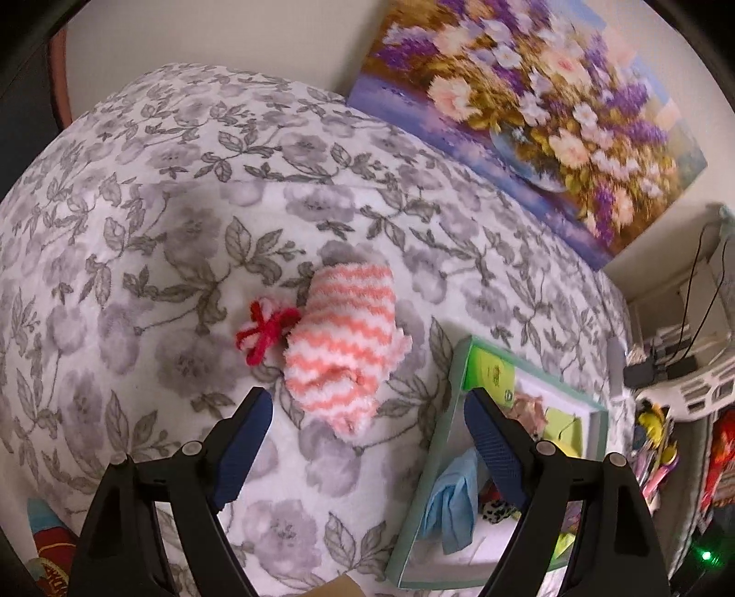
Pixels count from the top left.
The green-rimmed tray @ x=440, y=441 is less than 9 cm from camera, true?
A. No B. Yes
A.
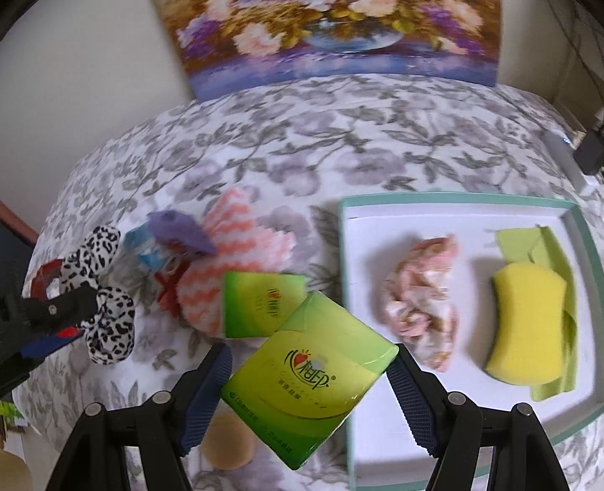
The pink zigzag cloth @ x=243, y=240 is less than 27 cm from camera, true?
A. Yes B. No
A.
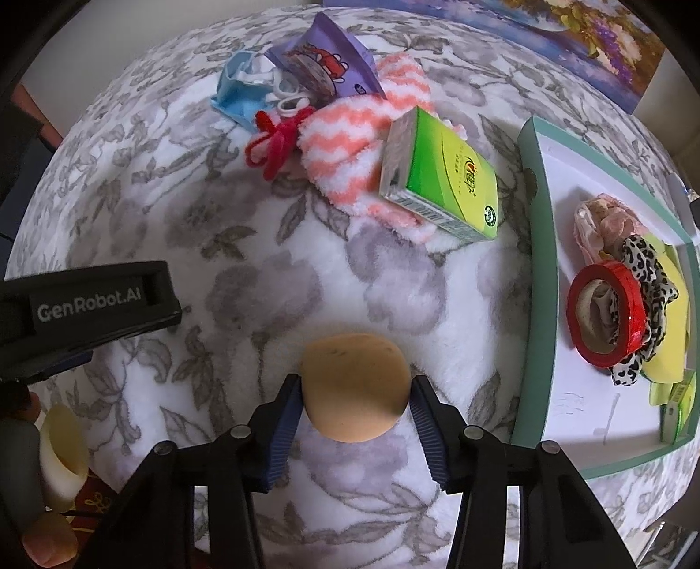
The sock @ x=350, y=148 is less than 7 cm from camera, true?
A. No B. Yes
A.
